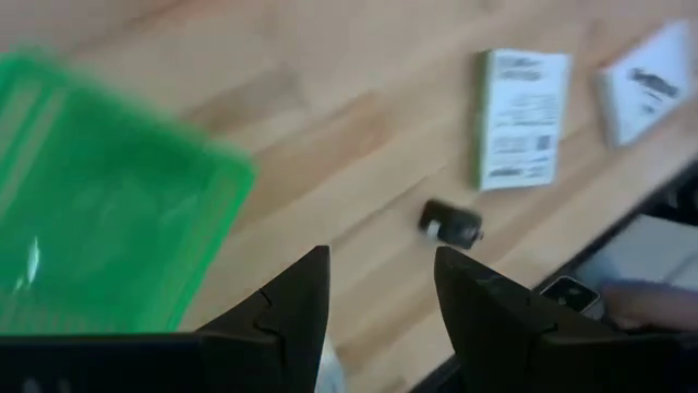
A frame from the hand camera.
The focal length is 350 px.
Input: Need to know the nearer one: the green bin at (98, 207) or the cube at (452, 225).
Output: The green bin
